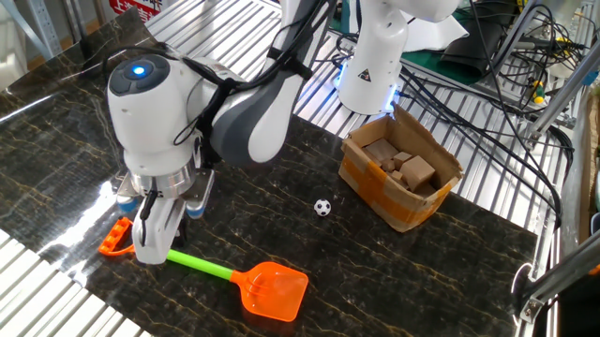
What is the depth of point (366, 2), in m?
0.921
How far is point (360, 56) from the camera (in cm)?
102.5
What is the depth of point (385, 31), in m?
0.948
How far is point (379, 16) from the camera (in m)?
0.936
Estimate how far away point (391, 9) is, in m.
0.957
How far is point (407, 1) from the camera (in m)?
0.848
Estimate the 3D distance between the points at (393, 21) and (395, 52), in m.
0.072
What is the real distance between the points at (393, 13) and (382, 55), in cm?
9.4
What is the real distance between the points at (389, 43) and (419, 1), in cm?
13.6
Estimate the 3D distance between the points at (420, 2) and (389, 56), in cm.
16.9
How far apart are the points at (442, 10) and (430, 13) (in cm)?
2.3
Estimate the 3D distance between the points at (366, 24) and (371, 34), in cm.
2.5
